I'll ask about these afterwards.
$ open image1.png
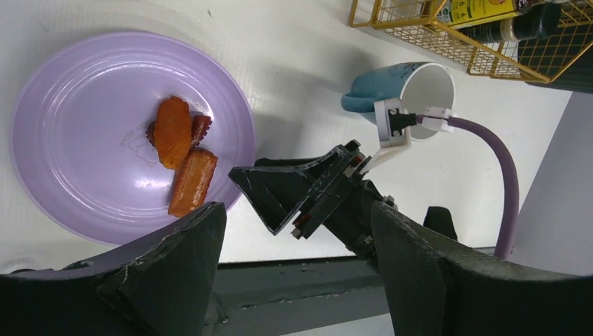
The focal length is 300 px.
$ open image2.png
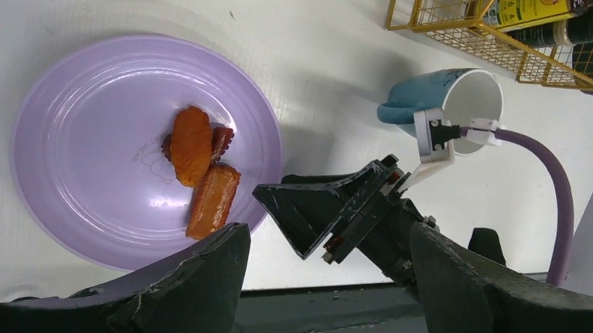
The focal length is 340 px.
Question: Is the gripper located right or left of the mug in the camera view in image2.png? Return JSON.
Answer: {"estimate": "left"}

